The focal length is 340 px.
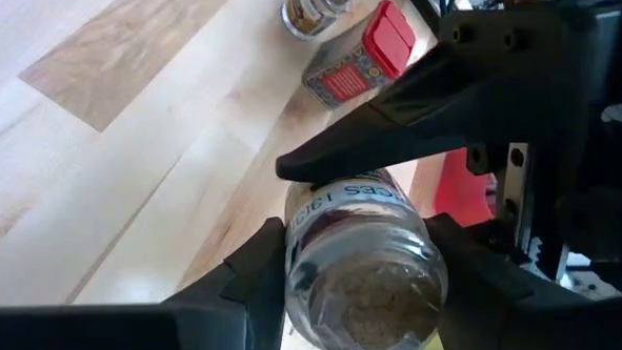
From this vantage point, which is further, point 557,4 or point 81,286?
point 81,286

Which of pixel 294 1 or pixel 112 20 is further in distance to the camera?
pixel 294 1

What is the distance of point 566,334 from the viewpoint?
0.048 metres

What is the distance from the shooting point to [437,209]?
16.45 inches

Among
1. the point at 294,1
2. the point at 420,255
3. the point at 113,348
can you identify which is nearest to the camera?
the point at 113,348

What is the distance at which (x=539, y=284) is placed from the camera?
6.3cm

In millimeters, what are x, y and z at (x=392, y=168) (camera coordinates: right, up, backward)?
(93, 7, -387)

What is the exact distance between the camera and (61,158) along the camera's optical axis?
7.69 inches

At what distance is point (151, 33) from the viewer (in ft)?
0.801

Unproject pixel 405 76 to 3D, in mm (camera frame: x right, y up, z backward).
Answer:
(32, 34, -115)

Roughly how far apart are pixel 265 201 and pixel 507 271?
22.1 cm

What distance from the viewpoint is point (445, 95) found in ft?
0.327

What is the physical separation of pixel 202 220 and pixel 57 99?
0.111m

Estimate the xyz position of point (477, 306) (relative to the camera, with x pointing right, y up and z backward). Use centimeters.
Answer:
(3.5, -2.8, -7.0)

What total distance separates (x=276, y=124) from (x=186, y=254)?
131 mm

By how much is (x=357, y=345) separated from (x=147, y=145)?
199 millimetres

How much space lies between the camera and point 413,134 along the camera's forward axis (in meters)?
0.091

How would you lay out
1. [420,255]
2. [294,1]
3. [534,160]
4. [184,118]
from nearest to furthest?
[420,255]
[534,160]
[184,118]
[294,1]

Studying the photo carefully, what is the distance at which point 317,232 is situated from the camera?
8.1cm

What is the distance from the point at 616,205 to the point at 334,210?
0.254 feet

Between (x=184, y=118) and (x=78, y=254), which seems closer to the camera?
(x=78, y=254)

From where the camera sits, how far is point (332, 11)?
0.294 meters

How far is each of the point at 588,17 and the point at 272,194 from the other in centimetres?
23.4
